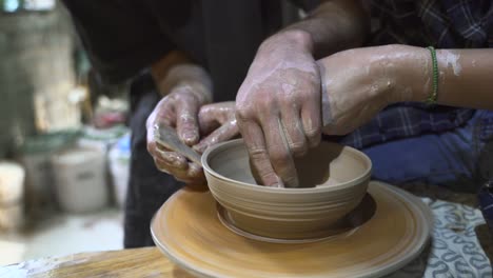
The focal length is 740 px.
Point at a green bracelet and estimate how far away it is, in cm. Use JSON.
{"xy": [435, 78], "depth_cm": 77.6}
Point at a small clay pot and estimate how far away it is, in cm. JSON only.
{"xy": [289, 206], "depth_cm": 72.4}
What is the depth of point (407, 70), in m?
0.78
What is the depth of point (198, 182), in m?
0.87
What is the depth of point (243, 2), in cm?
109.9
